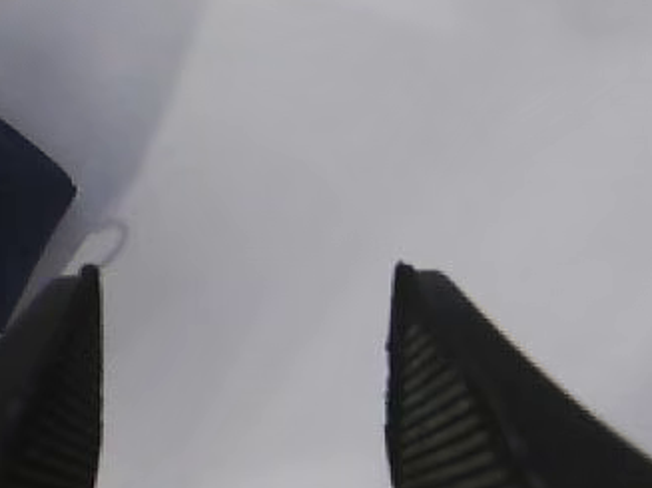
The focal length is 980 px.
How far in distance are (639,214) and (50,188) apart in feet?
0.732

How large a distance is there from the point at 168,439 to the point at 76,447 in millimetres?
271

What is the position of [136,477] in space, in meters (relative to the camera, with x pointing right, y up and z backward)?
(-0.070, -0.085, -0.367)

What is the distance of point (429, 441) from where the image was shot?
103 millimetres

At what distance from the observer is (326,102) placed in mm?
398

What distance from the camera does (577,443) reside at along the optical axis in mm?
85

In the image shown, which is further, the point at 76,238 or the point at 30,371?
the point at 76,238

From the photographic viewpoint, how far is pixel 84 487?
111 mm

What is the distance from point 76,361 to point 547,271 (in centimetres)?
30.1

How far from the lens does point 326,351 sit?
1.236 feet

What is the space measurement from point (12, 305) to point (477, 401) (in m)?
0.286

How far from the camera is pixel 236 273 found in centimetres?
38.3

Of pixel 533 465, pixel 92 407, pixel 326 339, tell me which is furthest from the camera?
pixel 326 339

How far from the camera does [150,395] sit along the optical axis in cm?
37.3

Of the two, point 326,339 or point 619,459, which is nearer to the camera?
point 619,459

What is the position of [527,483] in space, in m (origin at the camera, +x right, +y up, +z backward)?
(0.015, -0.018, -0.078)

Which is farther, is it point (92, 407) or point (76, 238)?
point (76, 238)

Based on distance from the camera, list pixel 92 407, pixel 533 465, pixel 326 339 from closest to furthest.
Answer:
pixel 533 465
pixel 92 407
pixel 326 339

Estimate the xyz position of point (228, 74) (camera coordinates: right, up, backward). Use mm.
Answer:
(-40, 70, -401)

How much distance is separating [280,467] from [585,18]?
216 millimetres

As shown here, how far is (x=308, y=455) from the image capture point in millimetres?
369

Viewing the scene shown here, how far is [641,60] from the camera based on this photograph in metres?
0.401

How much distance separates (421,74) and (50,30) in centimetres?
15.9
